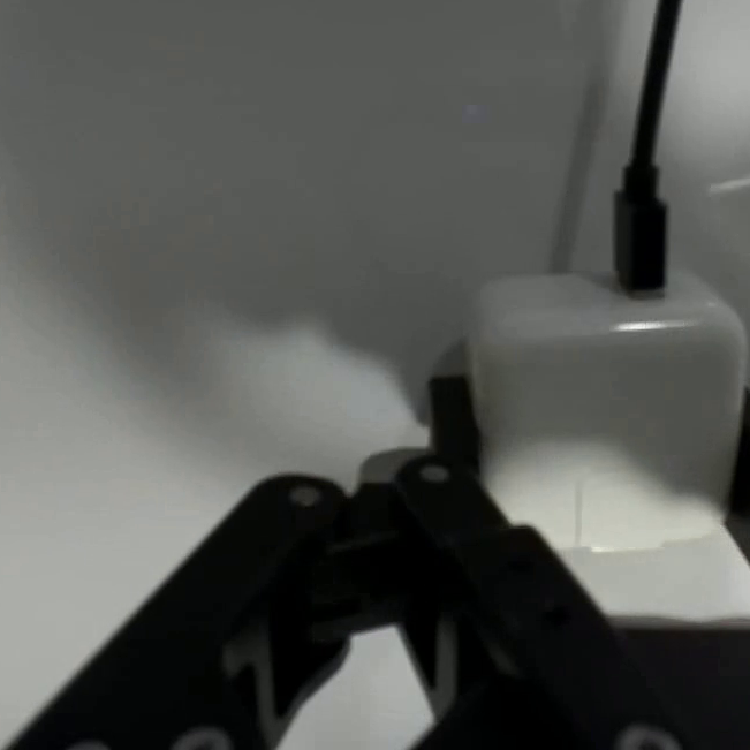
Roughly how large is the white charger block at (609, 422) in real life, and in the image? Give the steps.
True size ≈ 4.9 cm
Edges: (605, 277), (613, 548)
Size in pixels = √((613 − 605)² + (548 − 277)²) = 271 px
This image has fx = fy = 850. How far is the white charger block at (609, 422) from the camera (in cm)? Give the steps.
Distance = focal length × true size / size in pixels = 850 × 4.9 / 271 = 15.4 cm
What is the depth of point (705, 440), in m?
0.147
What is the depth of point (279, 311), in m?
0.181
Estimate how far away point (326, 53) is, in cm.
16.6
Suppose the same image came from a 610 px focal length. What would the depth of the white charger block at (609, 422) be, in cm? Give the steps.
Distance = focal length × true size / size in pixels = 610 × 4.9 / 271 = 11.0 cm
